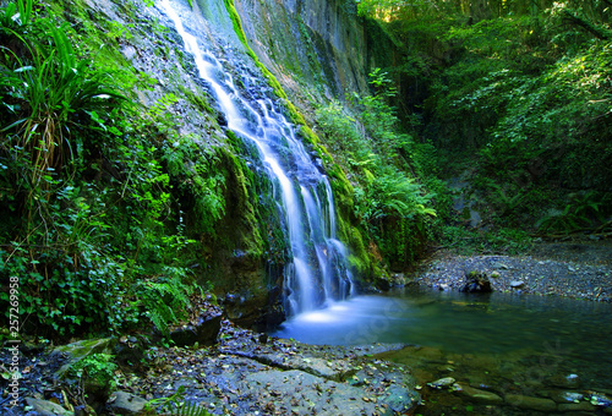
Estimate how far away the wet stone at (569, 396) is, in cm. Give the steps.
Edge pixels: (550, 396), (583, 396)
Actual span ≈ 32.6 cm
Span in pixels = 583 − 550 = 33 px
Focal length ≈ 360 px
Depth = focal length × actual span ÷ span in pixels = 360 × 32.6 ÷ 33 = 355.6 cm
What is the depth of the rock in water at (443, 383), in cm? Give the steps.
Edge pixels: (427, 385), (455, 379)
Actual span ≈ 29.9 cm
Span in pixels = √((455 − 427)² + (385 − 379)²) = 29 px
Depth = focal length × actual span ÷ span in pixels = 360 × 29.9 ÷ 29 = 371.2 cm
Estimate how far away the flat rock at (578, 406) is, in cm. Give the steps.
Edge pixels: (557, 406), (594, 407)
Actual span ≈ 35.0 cm
Span in pixels = √((594 − 557)² + (407 − 406)²) = 37 px
Depth = focal length × actual span ÷ span in pixels = 360 × 35.0 ÷ 37 = 340.5 cm
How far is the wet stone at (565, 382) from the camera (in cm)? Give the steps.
Edge pixels: (546, 381), (579, 381)
Actual span ≈ 37.0 cm
Span in pixels = 579 − 546 = 33 px
Depth = focal length × actual span ÷ span in pixels = 360 × 37.0 ÷ 33 = 403.6 cm
